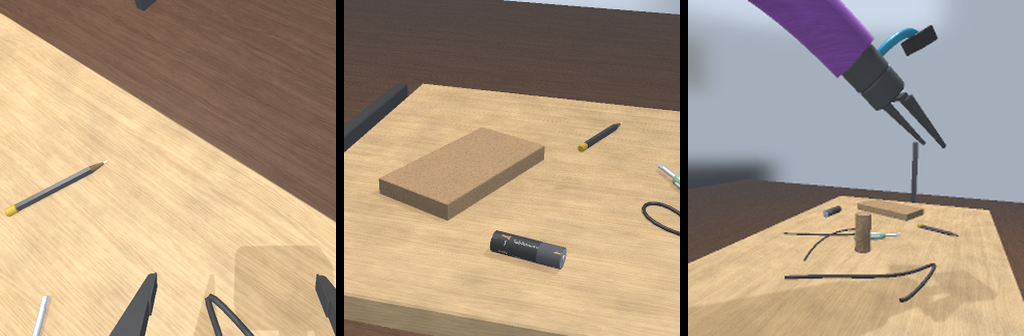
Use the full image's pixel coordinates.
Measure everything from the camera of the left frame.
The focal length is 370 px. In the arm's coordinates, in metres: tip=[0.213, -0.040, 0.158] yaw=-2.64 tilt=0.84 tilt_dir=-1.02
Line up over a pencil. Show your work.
Pencil: pixel (52, 189)
Where the gripper would land if it went straight down: (234, 328)
Error right in the picture ≈ -0.193 m
Error up in the picture ≈ 0.131 m
Picture right, in the arm's axes = (cos(yaw), sin(yaw)) = (cos(-2.64), sin(-2.64)) = (-0.877, -0.481)
Picture up, in the arm's axes = (-sin(yaw), cos(yaw)) = (0.481, -0.877)
Move = error right × picture right + error up × picture up = -0.193 × (-0.877, -0.481) + 0.131 × (0.481, -0.877) = (0.232, -0.022) m
Target = tip + move = (0.213, -0.040) + (0.232, -0.022) = (0.445, -0.062) m
Distance to move = √(0.232² + (-0.022)²) = 0.233 m
Lined up before the move (within 0.02 m)? 0.233 ≥ 0.02, so no
